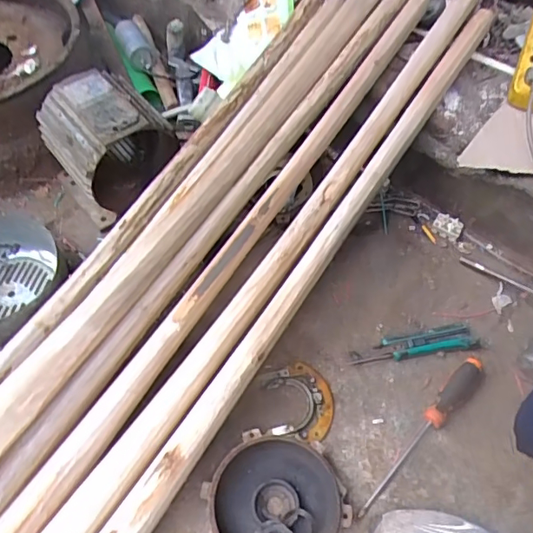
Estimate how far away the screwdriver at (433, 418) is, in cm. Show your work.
Edges: (479, 359), (360, 518)
Physical span across the view ≈ 25.0 cm
Apparent span = √((479 − 360)² + (518 − 359)²) = 199 px
Focal length ≈ 510 px
Distance = focal length × physical span ÷ apparent span = 510 × 25.0 ÷ 199 = 64.1 cm
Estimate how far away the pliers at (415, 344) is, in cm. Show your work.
Edges: (350, 359), (479, 339)
Physical span across the view ≈ 18.4 cm
Apparent span = √((479 − 350)² + (359 − 339)²) = 131 px
Distance = focal length × physical span ÷ apparent span = 510 × 18.4 ÷ 131 = 71.6 cm
